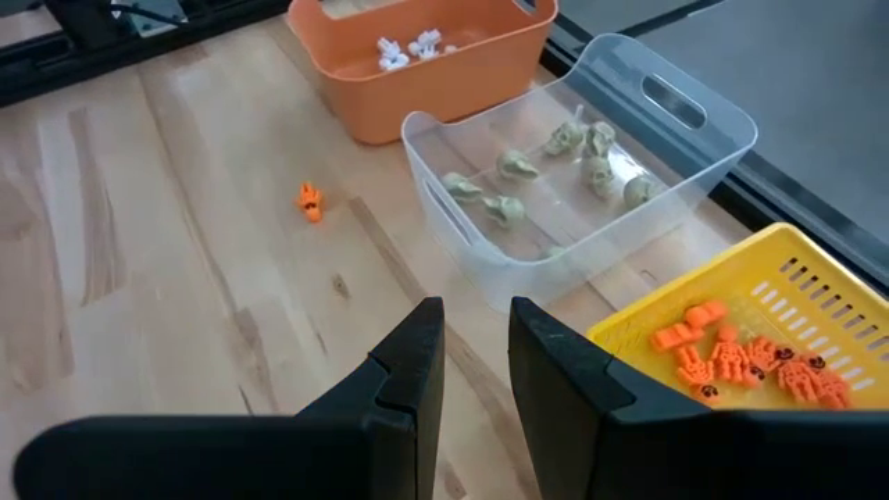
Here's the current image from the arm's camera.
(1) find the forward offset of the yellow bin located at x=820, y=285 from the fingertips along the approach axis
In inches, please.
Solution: 5.4 inches
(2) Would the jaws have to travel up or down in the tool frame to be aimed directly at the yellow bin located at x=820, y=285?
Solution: down
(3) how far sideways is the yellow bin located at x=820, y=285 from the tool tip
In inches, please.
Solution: 8.1 inches right
